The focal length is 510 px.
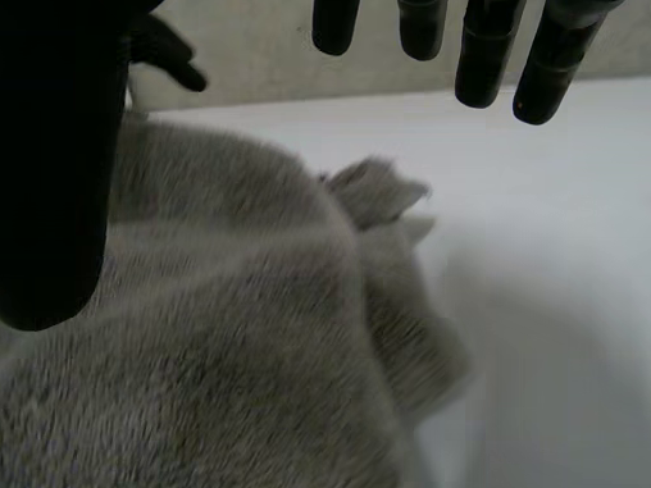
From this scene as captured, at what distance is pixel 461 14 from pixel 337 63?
6.95 inches

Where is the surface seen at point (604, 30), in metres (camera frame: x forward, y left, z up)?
(0.546, -0.299, 0.230)

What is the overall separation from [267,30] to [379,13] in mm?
172

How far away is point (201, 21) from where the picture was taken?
2.498 feet

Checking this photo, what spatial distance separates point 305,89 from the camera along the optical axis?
73.6 cm

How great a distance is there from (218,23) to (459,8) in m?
0.36

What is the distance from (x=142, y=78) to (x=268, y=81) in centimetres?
25.6

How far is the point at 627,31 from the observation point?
1.768 ft

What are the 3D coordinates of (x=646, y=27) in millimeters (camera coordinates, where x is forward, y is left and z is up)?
(530, -334, 226)

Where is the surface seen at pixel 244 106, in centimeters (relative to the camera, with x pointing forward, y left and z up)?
(78.4, 12.6, 21.2)

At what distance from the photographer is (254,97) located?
30.79 inches

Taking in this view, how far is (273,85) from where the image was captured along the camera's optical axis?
759mm

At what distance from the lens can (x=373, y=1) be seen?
2.098 ft

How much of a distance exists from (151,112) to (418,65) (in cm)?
48.8

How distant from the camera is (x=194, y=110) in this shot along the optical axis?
832 mm

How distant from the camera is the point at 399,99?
25.56 inches

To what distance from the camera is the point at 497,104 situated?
561 mm
